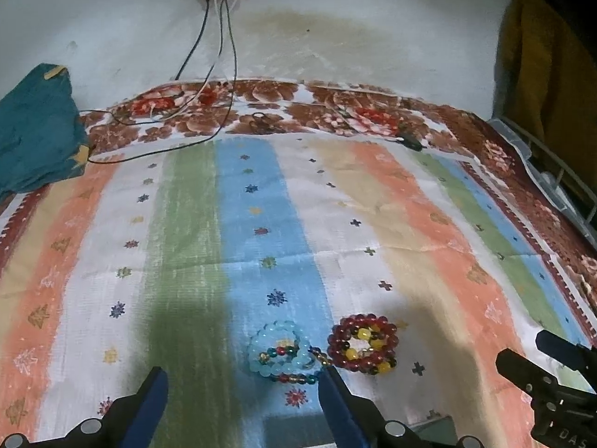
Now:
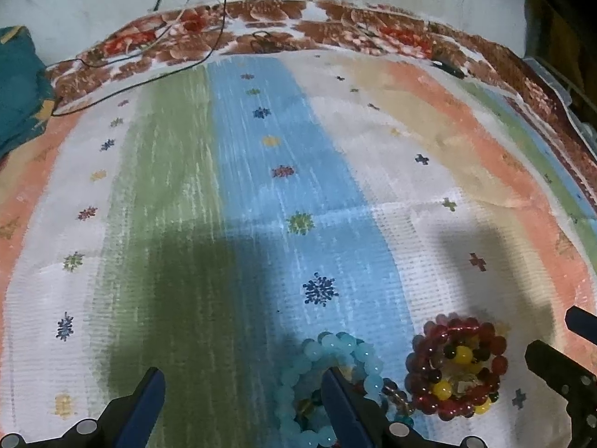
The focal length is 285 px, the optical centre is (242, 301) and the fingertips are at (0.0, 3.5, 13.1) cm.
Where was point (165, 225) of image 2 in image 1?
[186, 258]
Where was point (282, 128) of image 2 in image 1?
[264, 201]
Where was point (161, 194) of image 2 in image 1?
[183, 238]
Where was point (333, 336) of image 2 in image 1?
[283, 322]
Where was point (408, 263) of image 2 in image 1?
[332, 285]
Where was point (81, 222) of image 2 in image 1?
[127, 249]
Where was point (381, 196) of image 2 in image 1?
[321, 247]
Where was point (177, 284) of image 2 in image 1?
[193, 291]
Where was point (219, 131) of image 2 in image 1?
[222, 200]
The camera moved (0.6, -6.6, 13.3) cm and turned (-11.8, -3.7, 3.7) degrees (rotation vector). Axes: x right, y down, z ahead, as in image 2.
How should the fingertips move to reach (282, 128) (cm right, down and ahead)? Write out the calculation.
Same point in image 1: (264, 201)
Lens distortion: too large to triangulate
Depth by eye ≈ 25.7 cm
Right of the camera ≈ 4.2 cm
Down from the camera ≈ -18.1 cm
Offset = (right, down, depth) - fingertips = (4.2, -18.1, 25.7) - (0.0, 3.5, 13.1) = (4.2, -21.6, 12.6) cm
Between the fingers? no
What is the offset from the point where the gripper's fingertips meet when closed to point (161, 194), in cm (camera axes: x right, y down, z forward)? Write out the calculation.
Same point in image 1: (183, 238)
Lens distortion: too large to triangulate
Depth by eye ≈ 23.4 cm
Right of the camera ≈ -7.2 cm
Down from the camera ≈ -9.6 cm
Offset = (right, down, depth) - fingertips = (-7.2, -9.6, 23.4) - (0.0, 3.5, 13.1) = (-7.2, -13.1, 10.3) cm
Between the fingers? no
